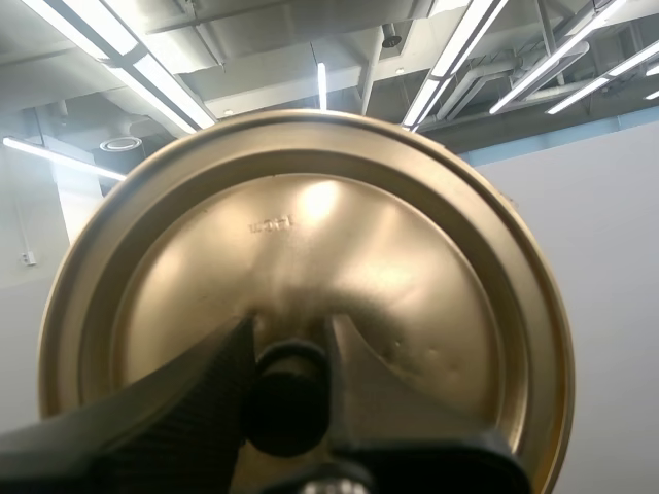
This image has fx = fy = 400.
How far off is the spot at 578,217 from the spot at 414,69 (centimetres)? 448.1 centimetres
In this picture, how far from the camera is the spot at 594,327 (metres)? 0.483 metres
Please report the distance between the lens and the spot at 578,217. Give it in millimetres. 493 millimetres
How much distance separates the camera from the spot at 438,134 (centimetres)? 524.2 centimetres
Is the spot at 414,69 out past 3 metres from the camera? yes
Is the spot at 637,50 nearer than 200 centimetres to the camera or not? no
